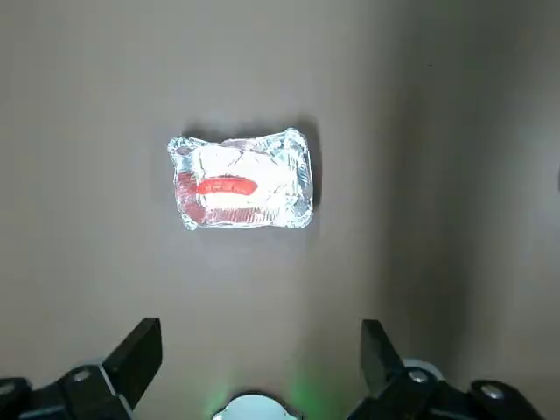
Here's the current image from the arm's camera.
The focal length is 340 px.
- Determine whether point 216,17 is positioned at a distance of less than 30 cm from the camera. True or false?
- False
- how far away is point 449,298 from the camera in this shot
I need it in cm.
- Roughly 62.5 cm.
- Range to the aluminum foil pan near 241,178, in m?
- 0.572 m from the camera.
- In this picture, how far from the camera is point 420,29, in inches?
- Its depth is about 19.8 in.
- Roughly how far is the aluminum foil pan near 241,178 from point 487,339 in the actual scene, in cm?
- Just about 55.6 cm.
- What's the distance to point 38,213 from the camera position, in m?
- It's about 0.637 m away.
